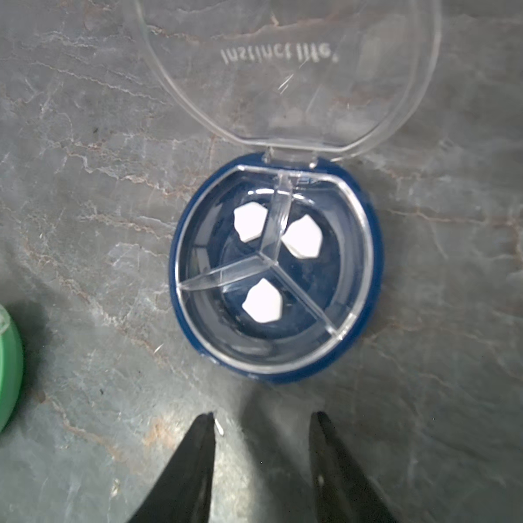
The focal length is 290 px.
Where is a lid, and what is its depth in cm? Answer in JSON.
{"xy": [293, 75], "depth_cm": 12.6}
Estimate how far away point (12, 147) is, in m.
0.18
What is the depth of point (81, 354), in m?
0.14
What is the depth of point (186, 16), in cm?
15.4
